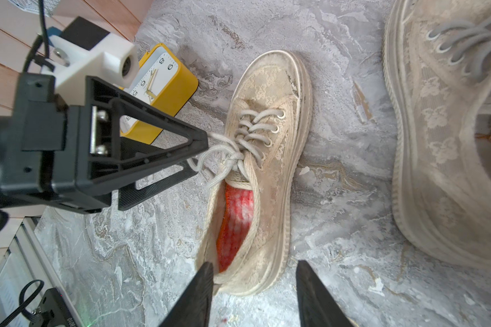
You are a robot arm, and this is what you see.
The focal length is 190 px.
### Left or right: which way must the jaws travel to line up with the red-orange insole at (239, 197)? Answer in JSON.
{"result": "left"}

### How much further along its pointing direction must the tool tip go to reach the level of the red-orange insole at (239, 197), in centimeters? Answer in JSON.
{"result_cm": 9.0}

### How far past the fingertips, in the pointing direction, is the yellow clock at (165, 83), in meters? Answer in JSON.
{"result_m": 0.268}

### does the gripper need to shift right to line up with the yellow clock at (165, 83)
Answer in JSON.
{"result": false}

